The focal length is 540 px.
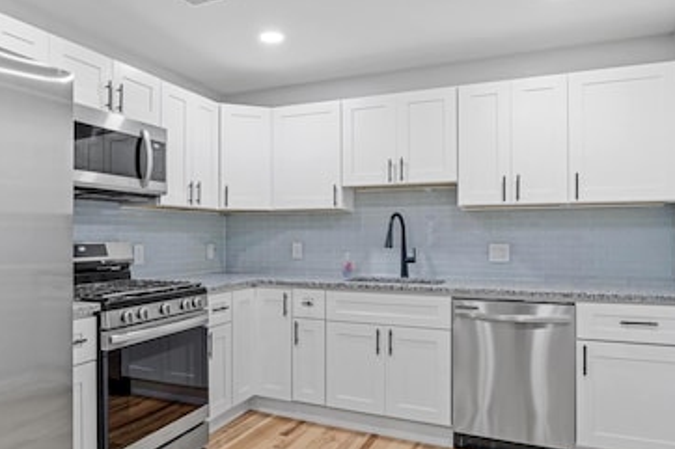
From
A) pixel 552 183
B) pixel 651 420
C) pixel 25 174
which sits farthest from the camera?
pixel 552 183

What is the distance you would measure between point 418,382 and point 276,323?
989 mm

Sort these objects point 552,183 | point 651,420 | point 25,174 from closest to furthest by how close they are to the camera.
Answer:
point 25,174, point 651,420, point 552,183

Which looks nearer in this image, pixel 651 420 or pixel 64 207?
pixel 64 207

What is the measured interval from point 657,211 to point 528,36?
1330mm

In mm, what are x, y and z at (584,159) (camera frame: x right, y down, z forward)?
(1413, -374, 3350)

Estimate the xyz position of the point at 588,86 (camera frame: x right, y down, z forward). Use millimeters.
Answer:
(1426, -793, 3347)

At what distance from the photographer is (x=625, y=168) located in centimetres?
328

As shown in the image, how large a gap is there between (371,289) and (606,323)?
1.25m

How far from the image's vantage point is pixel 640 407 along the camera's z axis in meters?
2.87

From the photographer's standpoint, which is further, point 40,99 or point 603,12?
point 603,12

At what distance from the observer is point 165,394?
2629 millimetres

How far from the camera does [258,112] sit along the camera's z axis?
401 centimetres

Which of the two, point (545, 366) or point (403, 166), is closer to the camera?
point (545, 366)

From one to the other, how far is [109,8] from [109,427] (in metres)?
2.15

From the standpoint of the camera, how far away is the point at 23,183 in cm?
163

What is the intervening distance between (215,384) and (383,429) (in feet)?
3.57

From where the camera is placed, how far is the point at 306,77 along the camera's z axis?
4201 millimetres

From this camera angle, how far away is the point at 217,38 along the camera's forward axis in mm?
3310

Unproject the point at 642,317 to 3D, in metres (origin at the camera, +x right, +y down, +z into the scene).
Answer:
(1.50, 0.47, 2.88)

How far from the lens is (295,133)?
400 centimetres

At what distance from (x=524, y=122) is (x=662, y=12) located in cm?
86

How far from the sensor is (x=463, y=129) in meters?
3.59
